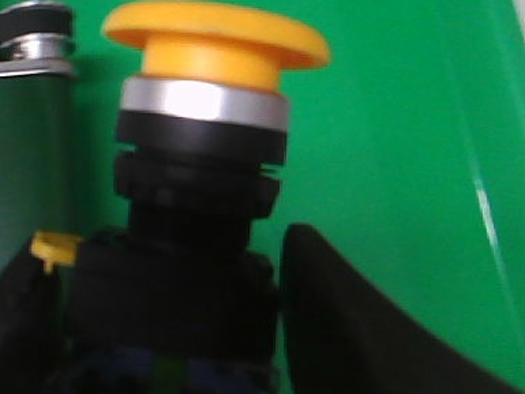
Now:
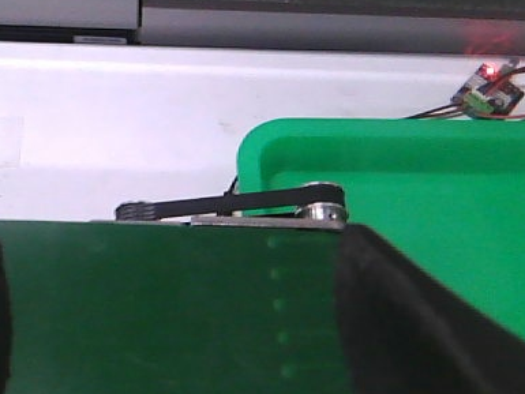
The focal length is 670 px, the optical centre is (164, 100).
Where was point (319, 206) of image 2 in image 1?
[35, 39]
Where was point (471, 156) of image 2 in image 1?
out of view
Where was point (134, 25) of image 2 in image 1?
out of view
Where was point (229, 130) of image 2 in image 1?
out of view
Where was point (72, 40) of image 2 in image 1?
out of view
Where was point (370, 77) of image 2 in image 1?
out of view
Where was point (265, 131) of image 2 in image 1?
out of view
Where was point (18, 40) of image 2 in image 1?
out of view
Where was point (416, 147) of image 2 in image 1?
out of view
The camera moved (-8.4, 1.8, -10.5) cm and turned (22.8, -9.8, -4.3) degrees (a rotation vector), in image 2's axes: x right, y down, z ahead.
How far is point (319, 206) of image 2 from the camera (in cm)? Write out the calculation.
Match in image 1: (35, 39)
Lens distortion: small
Corrected for the turn = (35, 39) rotated by (-22.8, 9.8, 4.3) degrees = (144, 306)
Shift in x = 144 − 319 = -175 px
Pixels from centre = 144 − 164 = -20 px
Depth = (focal length × move right − pixels from centre × move ahead) ÷ shift = (670 × (-8.4) − (-20) × (-10.5)) ÷ (-175) = (-5628 − 210) ÷ (-175) = -5838 ÷ (-175) = 33.4 cm
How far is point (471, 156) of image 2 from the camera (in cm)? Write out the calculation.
Match in image 1: out of view, so can't triangulate
Depth by eye ≈ 42.1 cm
